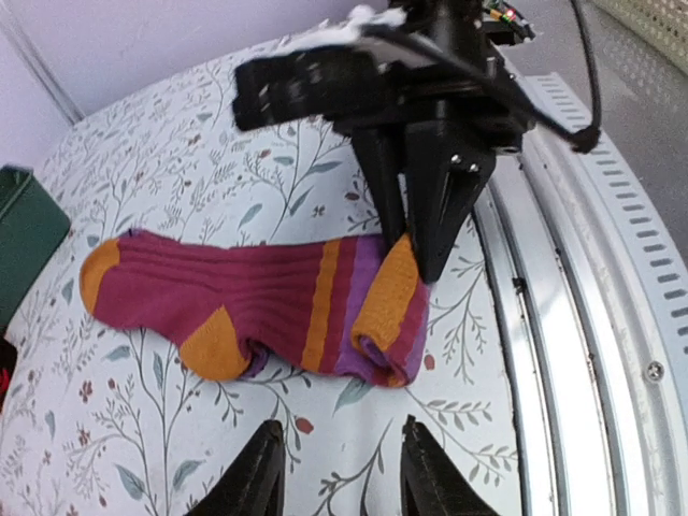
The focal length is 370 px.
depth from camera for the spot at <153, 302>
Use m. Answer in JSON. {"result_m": 0.219}
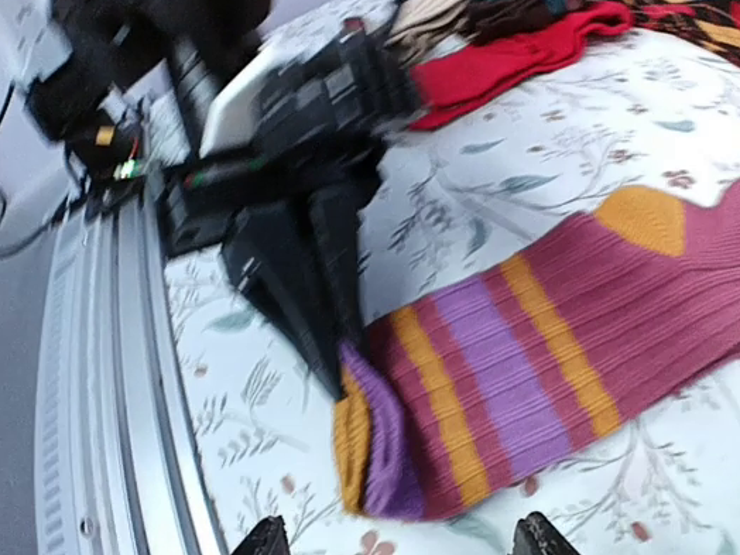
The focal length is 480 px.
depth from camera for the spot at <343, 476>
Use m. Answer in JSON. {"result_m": 0.158}
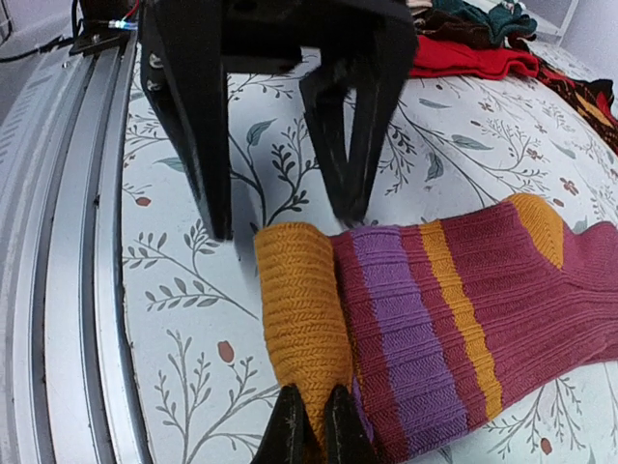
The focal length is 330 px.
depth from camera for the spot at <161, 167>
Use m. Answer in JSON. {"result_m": 0.164}
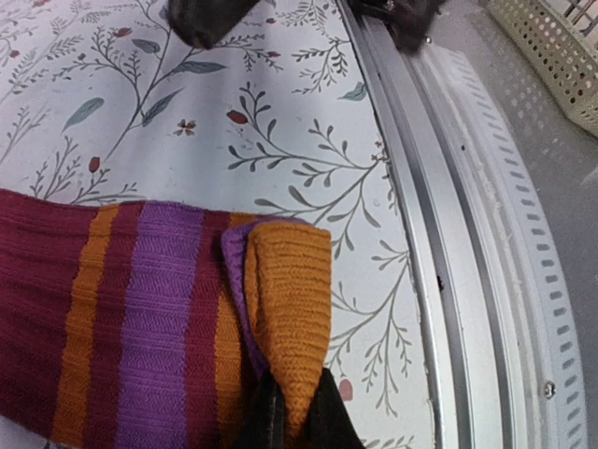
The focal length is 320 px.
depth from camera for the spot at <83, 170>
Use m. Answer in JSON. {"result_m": 0.114}
